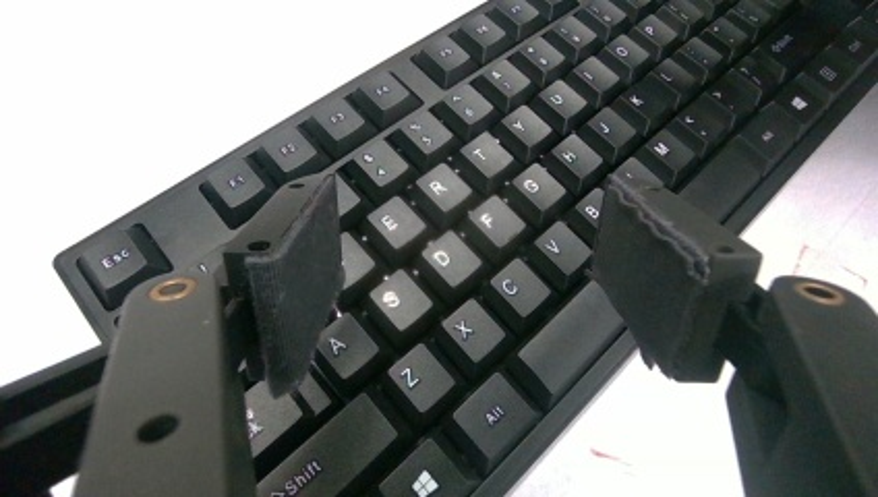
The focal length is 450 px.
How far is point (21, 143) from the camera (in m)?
0.16
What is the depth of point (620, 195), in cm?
8.0
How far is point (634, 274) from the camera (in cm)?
7.6
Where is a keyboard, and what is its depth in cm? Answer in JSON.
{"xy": [684, 94], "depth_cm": 16.4}
